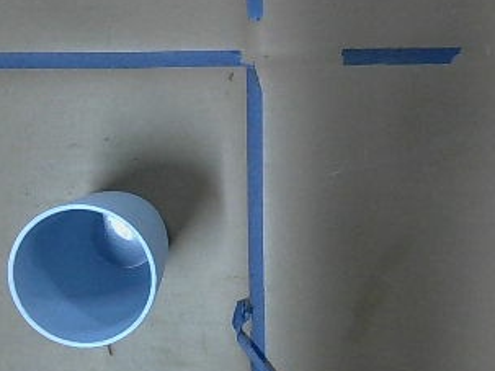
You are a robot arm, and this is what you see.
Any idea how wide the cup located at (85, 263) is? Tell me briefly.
Approximately 8.1 centimeters.
